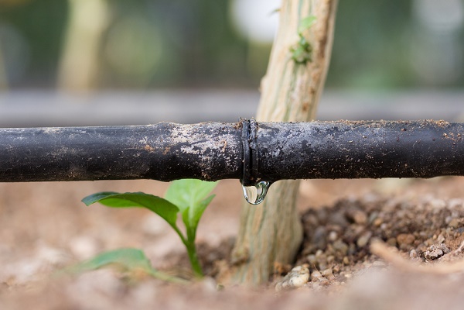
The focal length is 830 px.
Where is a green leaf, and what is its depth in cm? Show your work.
Location: (123, 263)
Opposite edges: (59, 271), (188, 282)
Apparent size = √((188 - 59)² + (282 - 271)²) = 129 px
Actual size ≈ 3.7 cm
Depth = focal length · actual size / apparent size = 830 · 3.7 / 129 = 23.8 cm
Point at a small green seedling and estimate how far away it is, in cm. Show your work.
Location: (168, 208)
Opposite edges: (82, 199), (199, 216)
Apparent size = √((199 - 82)² + (216 - 199)²) = 118 px
Actual size ≈ 3.7 cm
Depth = focal length · actual size / apparent size = 830 · 3.7 / 118 = 26.0 cm
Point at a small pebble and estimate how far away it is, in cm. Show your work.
Location: (294, 278)
Opposite edges: (275, 290), (308, 269)
Apparent size = √((308 - 275)² + (290 - 269)²) = 39 px
Actual size ≈ 1.1 cm
Depth = focal length · actual size / apparent size = 830 · 1.1 / 39 = 23.4 cm
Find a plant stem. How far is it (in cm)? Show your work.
Location: (191, 251)
Opposite edges: (176, 226), (201, 277)
Apparent size = √((201 - 176)² + (277 - 226)²) = 57 px
Actual size ≈ 1.8 cm
Depth = focal length · actual size / apparent size = 830 · 1.8 / 57 = 26.2 cm
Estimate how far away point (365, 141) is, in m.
0.226
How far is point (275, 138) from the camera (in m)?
0.227
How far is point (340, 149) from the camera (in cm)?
22.6
